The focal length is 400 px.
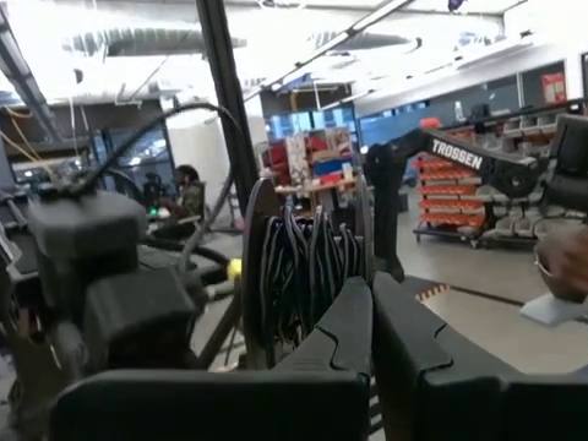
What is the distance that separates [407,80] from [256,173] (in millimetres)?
5005

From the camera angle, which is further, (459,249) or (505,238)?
(459,249)

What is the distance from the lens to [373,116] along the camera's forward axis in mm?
5250

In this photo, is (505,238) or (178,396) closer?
(178,396)

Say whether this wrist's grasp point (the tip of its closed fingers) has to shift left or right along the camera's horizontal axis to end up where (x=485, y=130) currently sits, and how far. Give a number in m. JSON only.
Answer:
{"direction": "right", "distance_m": 1.783}

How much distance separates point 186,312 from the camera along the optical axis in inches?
8.78

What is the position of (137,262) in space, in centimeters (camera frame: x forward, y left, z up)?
(26.3, 9.8, -2.7)

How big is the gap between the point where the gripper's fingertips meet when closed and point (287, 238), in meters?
0.032

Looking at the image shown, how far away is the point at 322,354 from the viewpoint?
62mm

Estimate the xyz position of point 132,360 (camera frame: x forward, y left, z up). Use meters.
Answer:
(0.218, 0.084, -0.074)

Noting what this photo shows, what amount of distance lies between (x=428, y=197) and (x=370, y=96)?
1.803 m

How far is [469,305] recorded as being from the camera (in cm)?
266.8

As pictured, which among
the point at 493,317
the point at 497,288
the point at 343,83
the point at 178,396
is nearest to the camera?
the point at 178,396

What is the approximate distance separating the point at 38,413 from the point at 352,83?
5.245 m

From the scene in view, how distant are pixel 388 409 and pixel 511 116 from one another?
385.1cm

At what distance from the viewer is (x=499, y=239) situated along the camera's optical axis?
3.541 m

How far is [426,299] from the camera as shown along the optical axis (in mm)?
2934

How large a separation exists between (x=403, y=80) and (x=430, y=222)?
2.057 metres

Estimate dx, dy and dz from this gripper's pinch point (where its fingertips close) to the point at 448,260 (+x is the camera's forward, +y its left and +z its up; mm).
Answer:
(3544, -1459, -360)

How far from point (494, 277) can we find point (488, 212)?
2.779 ft

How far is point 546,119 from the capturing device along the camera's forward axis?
3.029 metres

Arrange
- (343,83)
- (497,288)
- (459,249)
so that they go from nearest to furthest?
(497,288)
(459,249)
(343,83)

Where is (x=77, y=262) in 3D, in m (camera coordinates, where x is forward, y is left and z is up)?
(0.244, 0.125, -0.025)

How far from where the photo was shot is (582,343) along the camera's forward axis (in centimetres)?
191.3

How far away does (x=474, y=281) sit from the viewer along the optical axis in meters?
3.041

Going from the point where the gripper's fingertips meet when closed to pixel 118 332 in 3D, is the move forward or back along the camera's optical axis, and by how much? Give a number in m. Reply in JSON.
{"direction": "forward", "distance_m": 0.098}

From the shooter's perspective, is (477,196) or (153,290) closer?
(153,290)
